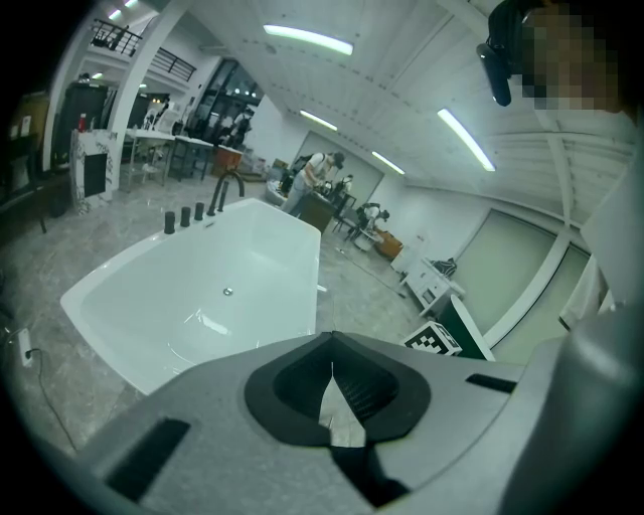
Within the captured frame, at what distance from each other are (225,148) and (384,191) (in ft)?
16.64

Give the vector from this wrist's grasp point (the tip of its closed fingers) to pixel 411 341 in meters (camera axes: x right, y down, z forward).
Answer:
(0.126, 0.081, 0.099)

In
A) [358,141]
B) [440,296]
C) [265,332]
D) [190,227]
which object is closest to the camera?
[190,227]

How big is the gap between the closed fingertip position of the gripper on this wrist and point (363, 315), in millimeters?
1708

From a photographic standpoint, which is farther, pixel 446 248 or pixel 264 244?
pixel 446 248

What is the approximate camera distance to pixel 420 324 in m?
2.12

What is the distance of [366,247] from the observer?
12.579 feet

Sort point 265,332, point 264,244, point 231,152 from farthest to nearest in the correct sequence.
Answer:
point 231,152 → point 264,244 → point 265,332

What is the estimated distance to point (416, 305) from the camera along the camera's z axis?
2.67 meters

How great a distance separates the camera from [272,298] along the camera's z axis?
1.08 m

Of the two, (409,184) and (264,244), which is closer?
(264,244)

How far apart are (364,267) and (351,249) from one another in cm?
60.5

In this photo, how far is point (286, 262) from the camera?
142.9 centimetres

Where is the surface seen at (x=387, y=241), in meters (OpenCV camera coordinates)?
(1.769, -0.478, 4.259)

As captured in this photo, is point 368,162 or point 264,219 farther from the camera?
point 368,162

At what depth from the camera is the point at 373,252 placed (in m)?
4.23

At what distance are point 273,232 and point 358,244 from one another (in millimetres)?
2783

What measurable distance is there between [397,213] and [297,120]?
4910 millimetres

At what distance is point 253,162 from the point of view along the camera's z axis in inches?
183.58

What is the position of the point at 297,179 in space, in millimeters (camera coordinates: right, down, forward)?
(-453, -1198, 2143)

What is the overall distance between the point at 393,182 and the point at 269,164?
4.59m

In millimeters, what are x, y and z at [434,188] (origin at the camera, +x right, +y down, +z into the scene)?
(3342, -2184, 3955)

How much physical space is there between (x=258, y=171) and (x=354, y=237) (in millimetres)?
4281

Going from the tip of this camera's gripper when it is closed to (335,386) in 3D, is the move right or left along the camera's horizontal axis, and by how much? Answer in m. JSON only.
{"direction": "right", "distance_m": 0.047}

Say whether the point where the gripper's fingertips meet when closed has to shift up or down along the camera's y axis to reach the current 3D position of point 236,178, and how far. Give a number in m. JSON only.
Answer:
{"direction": "up", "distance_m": 0.434}

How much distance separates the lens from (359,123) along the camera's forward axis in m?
3.15

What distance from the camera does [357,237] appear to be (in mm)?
3965
